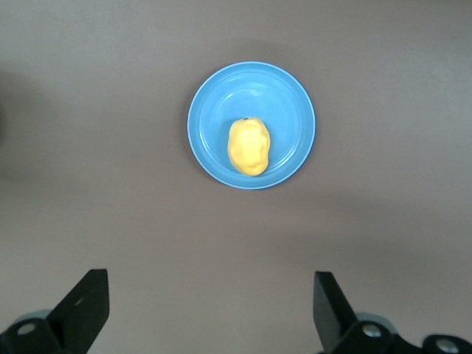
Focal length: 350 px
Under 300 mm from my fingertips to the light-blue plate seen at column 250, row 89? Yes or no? no
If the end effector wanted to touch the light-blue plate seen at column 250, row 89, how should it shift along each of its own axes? 35 mm right; 112 mm up; 405 mm forward
